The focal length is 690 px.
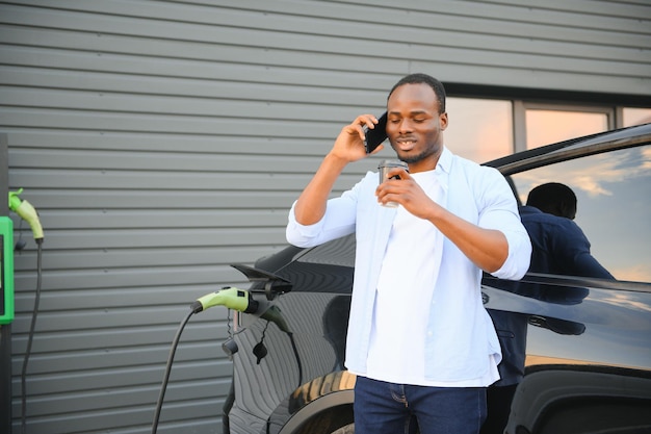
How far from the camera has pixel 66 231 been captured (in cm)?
423

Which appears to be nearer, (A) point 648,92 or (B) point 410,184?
(B) point 410,184

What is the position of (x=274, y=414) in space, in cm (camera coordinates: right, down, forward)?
(-19, 73, 254)

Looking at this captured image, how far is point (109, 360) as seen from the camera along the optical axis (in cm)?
430

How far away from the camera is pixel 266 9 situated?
4.75 meters

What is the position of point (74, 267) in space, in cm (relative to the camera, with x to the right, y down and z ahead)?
(-154, 31, 424)

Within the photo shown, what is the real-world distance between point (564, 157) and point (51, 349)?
3.22 meters

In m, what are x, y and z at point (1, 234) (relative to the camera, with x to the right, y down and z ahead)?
(-1.61, 0.09, 3.43)

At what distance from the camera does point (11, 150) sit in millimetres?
4125

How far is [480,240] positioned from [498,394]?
0.53m

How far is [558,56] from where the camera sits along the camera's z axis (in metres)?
5.67

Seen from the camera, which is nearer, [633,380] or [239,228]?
[633,380]

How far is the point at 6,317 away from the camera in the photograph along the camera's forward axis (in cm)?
347

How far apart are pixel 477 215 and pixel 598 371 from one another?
1.68 feet

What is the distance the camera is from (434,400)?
1.77 metres

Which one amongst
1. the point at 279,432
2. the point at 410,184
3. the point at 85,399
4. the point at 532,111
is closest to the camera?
the point at 410,184

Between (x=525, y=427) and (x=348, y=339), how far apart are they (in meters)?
0.54

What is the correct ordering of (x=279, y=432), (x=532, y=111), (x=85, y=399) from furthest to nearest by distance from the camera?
(x=532, y=111) > (x=85, y=399) > (x=279, y=432)

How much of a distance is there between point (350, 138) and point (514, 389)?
2.77ft

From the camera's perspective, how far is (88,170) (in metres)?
4.28

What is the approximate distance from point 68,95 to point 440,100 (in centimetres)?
302

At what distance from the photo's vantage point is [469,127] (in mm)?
5637

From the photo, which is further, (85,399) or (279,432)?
(85,399)
